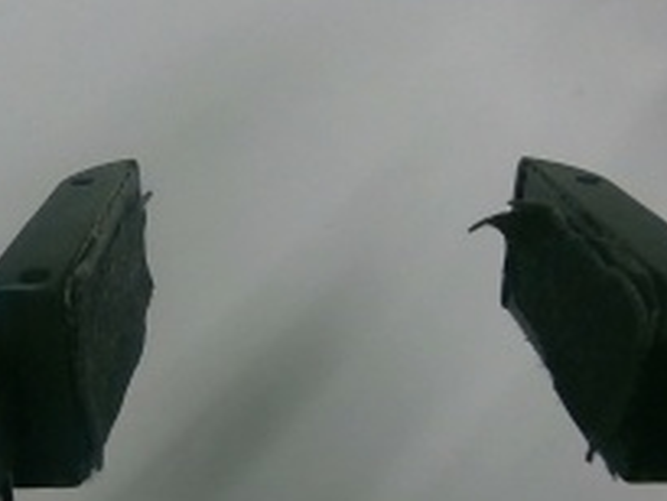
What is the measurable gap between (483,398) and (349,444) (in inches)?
1.23

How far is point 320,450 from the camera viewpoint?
0.15m

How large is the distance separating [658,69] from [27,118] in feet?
0.54

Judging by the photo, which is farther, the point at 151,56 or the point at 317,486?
the point at 151,56

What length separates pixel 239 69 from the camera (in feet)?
0.57

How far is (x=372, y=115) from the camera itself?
0.580ft

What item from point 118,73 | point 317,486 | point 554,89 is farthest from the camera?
point 554,89

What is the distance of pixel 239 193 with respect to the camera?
16.3 cm

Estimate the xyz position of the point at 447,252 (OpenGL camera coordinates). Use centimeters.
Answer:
(2.6, 0.0, -16.8)

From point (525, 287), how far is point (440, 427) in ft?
0.19

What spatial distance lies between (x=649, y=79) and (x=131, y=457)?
0.16 meters

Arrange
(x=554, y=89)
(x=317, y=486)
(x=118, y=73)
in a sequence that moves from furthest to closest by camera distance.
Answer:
(x=554, y=89), (x=118, y=73), (x=317, y=486)

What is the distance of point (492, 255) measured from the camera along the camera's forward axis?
0.17 meters

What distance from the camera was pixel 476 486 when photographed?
15.1 cm

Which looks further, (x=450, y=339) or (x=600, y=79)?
(x=600, y=79)

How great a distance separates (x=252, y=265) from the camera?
0.517 ft

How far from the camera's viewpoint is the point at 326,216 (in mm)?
165

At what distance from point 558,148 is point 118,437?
0.414 feet

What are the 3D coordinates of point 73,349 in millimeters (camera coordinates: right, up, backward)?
(-28, -11, -74)

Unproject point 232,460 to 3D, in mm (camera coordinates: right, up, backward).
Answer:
(-21, -42, -143)

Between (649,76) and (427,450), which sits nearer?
(427,450)

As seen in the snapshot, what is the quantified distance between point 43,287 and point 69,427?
0.053 ft

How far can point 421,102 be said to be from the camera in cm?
18.0
